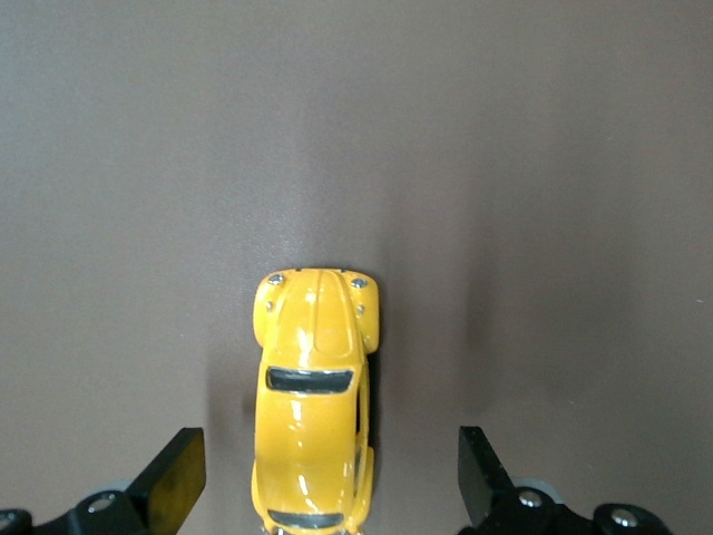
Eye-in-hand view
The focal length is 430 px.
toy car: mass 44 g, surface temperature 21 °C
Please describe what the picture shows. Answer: The picture shows a glossy yellow toy car on a plain grey surface, positioned between the two black fingers of a gripper.
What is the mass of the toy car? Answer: The mass of the toy car is 44 g.
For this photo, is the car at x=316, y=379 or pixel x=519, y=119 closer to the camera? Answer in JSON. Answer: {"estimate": "car at x=316, y=379"}
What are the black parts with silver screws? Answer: They are the fingers of a gripper.
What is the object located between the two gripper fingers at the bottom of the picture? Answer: A yellow toy car
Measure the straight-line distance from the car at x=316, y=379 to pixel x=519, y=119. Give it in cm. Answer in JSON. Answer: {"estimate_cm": 12.8}
